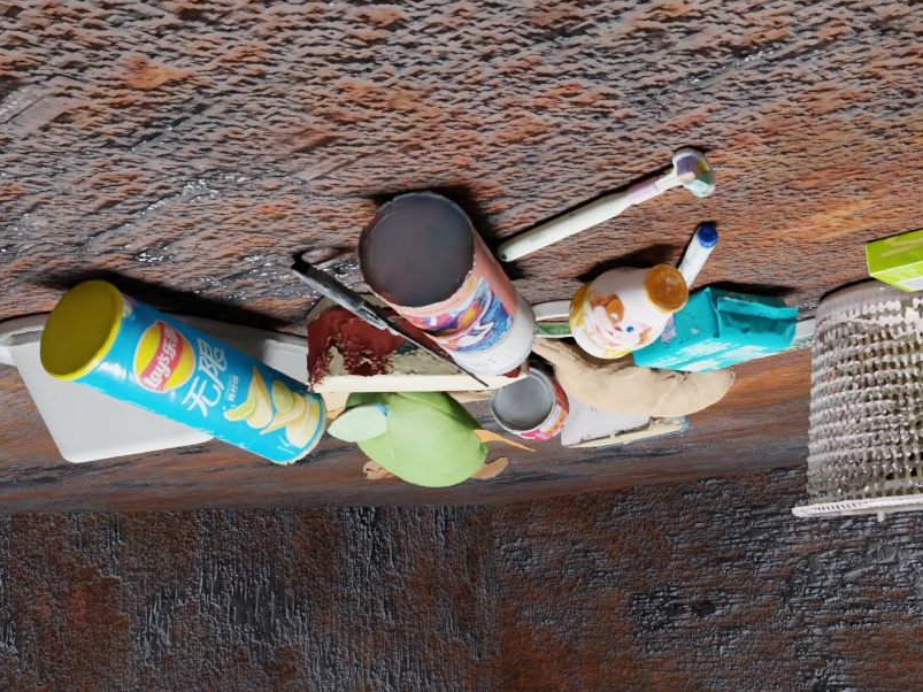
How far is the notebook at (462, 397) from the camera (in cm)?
108.1
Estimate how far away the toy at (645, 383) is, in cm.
102.9
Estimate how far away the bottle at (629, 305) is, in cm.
77.9
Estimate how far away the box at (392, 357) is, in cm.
85.1
